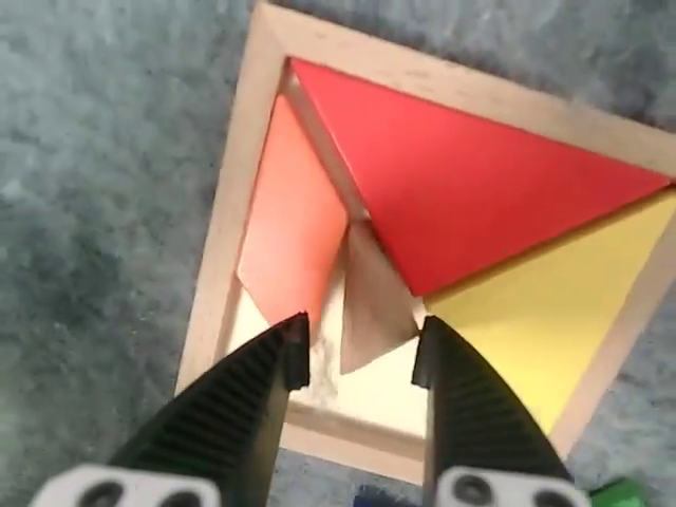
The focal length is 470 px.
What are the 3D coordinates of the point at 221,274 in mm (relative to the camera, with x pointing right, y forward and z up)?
(-38, 141, -6)

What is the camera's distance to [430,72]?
110mm

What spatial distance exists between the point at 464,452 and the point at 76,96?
0.128m

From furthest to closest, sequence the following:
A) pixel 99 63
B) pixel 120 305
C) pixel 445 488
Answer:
1. pixel 120 305
2. pixel 99 63
3. pixel 445 488

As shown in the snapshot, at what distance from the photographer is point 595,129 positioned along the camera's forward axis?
11.3 cm

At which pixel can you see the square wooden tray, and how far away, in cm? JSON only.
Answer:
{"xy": [238, 200], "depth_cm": 13.2}

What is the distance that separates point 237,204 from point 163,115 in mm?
30

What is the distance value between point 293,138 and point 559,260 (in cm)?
7.5

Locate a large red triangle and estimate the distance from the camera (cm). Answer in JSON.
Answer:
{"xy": [465, 189], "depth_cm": 11.9}

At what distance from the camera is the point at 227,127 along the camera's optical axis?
12.8cm

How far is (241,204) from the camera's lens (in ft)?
0.437

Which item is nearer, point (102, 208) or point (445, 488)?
point (445, 488)

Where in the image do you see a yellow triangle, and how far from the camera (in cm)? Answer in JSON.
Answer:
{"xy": [539, 327], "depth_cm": 13.1}

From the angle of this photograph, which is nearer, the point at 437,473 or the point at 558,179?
the point at 437,473

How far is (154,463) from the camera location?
7.7cm

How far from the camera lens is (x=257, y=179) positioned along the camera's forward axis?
0.126m

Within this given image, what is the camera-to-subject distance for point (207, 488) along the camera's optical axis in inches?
2.80

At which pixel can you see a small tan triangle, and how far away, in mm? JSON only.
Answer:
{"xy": [370, 302], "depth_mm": 121}

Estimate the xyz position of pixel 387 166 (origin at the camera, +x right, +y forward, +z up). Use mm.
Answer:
(9, 119, 22)

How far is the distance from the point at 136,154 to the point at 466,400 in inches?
4.19

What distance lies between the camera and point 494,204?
120 millimetres
